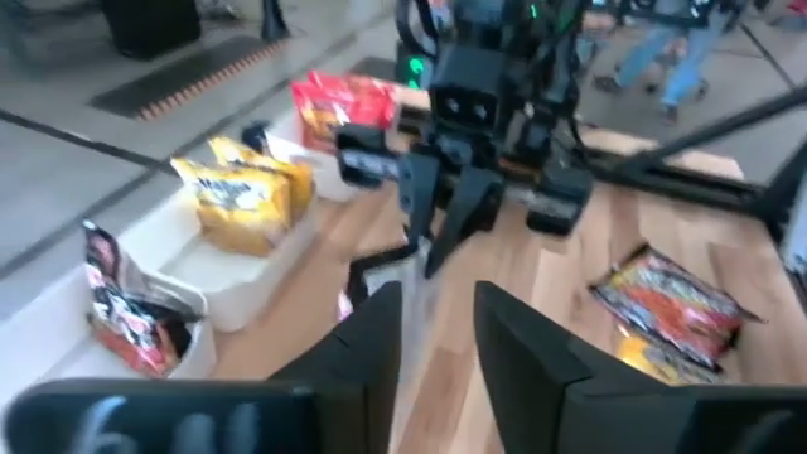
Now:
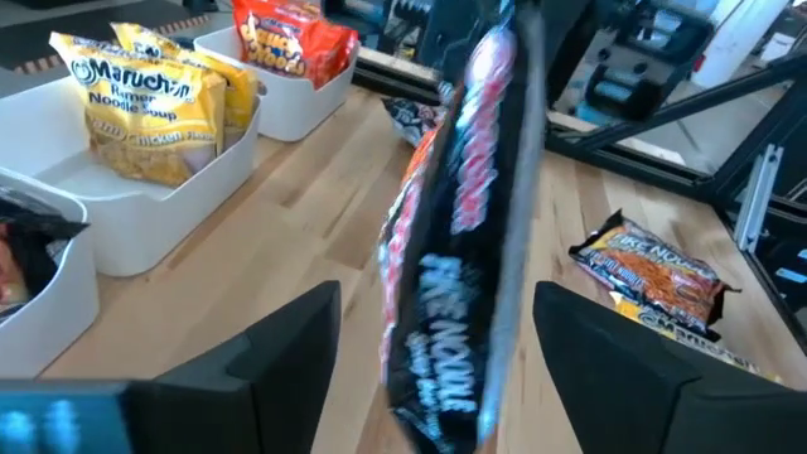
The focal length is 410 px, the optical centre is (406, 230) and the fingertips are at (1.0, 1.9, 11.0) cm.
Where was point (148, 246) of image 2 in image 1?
[245, 311]
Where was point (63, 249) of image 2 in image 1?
[195, 327]
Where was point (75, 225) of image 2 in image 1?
[201, 316]
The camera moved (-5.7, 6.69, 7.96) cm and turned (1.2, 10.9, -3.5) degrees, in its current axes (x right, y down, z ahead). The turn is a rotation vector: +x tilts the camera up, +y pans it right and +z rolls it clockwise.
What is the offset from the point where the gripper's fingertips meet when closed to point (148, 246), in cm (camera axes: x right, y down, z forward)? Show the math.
Match in image 1: (245, 311)
Lens distortion: small
With the camera's turn undone = (245, 311) rotated by (-1.2, -10.9, 3.5) degrees = (140, 315)
Disparity in y = 315 - 246 = 69 px
Pixels from centre = 315 - 230 = 85 px
Depth = (focal length · move down - pixels from centre · move ahead) / disparity = (410 · 6.69 - 85 · 7.96) / 69 = (2742.9 - 676.6) / 69 = 2066.3 / 69 = 29.9 cm
Right of the camera ≈ -19.0 cm
Down from the camera ≈ 1.2 cm
From the fingertips = (right, down, depth) - fingertips = (-19.0, 1.2, 29.9) - (1.0, 1.9, 11.0) = (-20.0, -0.7, 18.9) cm
Between the fingers? no
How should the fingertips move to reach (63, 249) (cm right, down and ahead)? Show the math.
Match in image 1: (195, 327)
Lens distortion: small
With the camera's turn undone = (195, 327) rotated by (-1.2, -10.9, 3.5) degrees = (76, 332)
Disparity in y = 332 - 249 = 83 px
Pixels from centre = 332 - 230 = 102 px
Depth = (focal length · move down - pixels from centre · move ahead) / disparity = (410 · 6.69 - 102 · 7.96) / 83 = (2742.9 - 811.92) / 83 = 1930.98 / 83 = 23.3 cm
Right of the camera ≈ -19.7 cm
Down from the camera ≈ 1.1 cm
From the fingertips = (right, down, depth) - fingertips = (-19.7, 1.1, 23.3) - (1.0, 1.9, 11.0) = (-20.7, -0.8, 12.3) cm
Between the fingers? no
